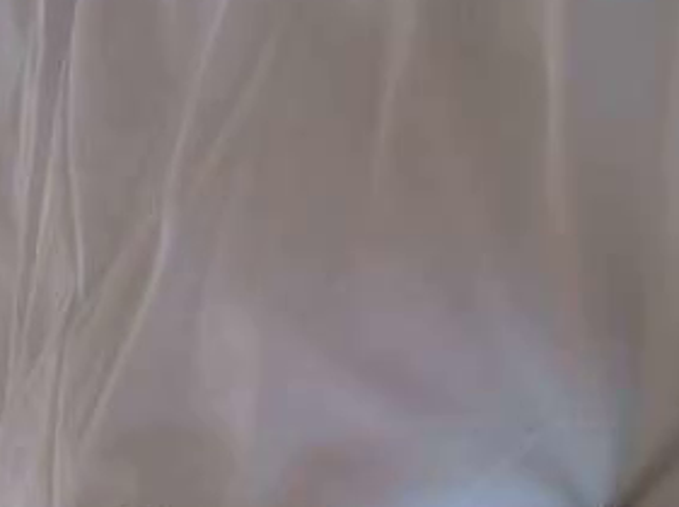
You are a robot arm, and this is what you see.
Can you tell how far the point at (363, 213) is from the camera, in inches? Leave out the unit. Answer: 10.1
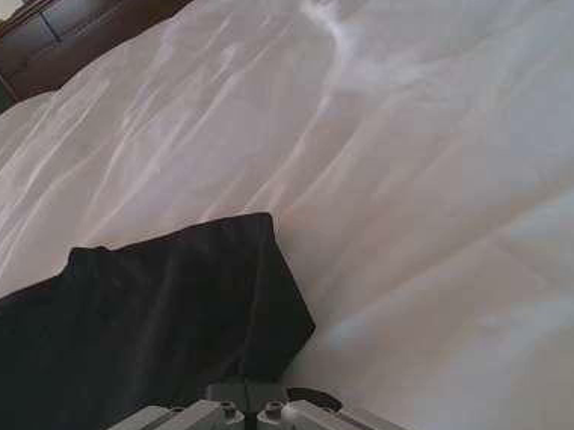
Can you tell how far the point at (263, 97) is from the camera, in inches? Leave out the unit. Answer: 21.9
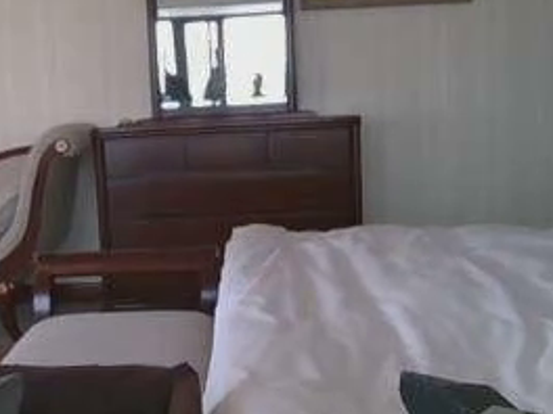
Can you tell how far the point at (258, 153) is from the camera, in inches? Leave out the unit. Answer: 136.3
